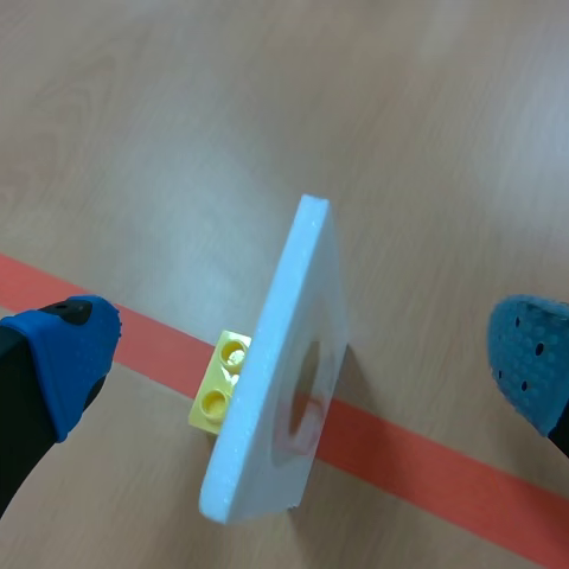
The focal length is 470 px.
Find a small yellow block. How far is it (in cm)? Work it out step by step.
Position in the image: (222, 373)
Opposite edges: (201, 429), (236, 333)
Apparent size = √((236 - 201)² + (429 - 333)²) = 102 px
Physical size ≈ 3.3 cm
Distance from the camera = focal length × physical size / apparent size = 470 × 3.3 / 102 = 15.2 cm
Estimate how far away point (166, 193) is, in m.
0.208
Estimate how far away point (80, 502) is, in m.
0.160
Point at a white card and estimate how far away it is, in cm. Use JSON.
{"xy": [256, 420], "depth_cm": 7.4}
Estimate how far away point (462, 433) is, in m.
0.149
